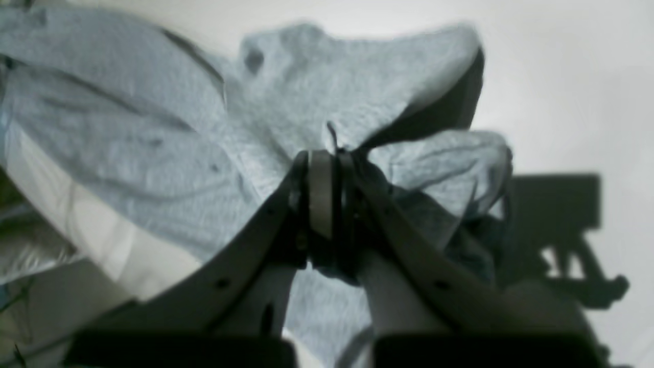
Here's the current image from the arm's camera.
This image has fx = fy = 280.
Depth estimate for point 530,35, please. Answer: 16.1 cm.
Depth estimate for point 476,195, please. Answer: 14.9 cm.
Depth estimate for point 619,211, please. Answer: 15.5 cm.
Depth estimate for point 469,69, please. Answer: 17.5 cm.
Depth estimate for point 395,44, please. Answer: 18.1 cm.
